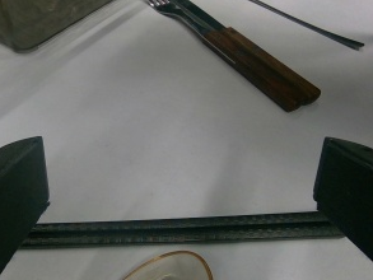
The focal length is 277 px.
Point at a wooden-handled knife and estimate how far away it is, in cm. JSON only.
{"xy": [261, 66], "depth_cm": 21.1}
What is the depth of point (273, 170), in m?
0.164
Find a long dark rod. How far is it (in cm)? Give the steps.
Location: (178, 229)
Opposite edges: (181, 219), (181, 242)
Apparent size = 242 − 219 = 23 px
True size ≈ 1.1 cm
Depth = focal length × true size ÷ apparent size = 277 × 1.1 ÷ 23 = 13.2 cm
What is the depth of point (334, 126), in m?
0.192
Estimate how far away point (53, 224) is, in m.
0.130
